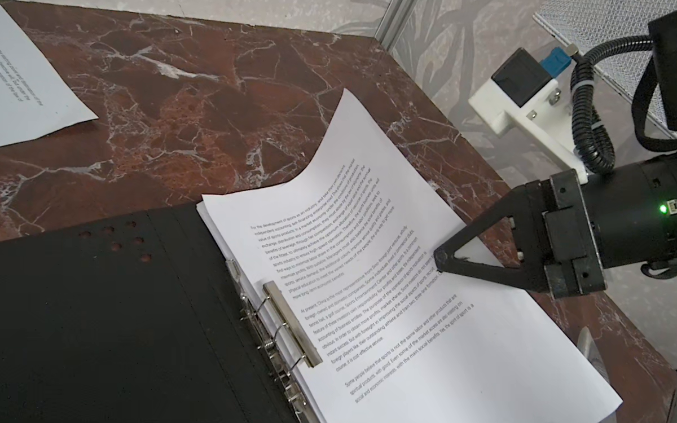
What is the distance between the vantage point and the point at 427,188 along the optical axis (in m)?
0.300

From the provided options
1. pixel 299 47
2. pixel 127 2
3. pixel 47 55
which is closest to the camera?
pixel 47 55

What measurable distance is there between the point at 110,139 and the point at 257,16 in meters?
0.350

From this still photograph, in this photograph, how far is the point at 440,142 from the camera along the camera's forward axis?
0.603 metres

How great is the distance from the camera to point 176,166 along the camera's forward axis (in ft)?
1.152

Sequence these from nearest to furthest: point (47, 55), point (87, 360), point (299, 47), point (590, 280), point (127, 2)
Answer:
point (590, 280)
point (87, 360)
point (47, 55)
point (127, 2)
point (299, 47)

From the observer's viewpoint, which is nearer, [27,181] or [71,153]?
[27,181]

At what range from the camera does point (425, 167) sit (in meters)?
0.538

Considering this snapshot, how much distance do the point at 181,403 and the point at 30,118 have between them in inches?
9.88

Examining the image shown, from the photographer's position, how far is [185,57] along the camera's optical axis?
45.6 centimetres

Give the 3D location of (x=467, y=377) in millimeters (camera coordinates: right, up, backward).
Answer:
(103, -124, -293)

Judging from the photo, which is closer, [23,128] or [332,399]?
[332,399]

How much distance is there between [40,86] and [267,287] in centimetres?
26.1

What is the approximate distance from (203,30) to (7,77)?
0.764ft

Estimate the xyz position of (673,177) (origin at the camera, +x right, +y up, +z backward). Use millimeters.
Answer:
(186, 17, -205)

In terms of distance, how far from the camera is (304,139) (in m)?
0.457

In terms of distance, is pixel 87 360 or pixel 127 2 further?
pixel 127 2

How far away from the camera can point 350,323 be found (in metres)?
0.319

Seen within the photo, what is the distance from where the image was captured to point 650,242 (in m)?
0.209

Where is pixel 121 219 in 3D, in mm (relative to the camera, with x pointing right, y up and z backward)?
(-164, -6, -294)

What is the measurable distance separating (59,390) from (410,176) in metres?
0.265

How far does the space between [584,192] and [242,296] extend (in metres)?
0.244

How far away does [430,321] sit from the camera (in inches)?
12.39
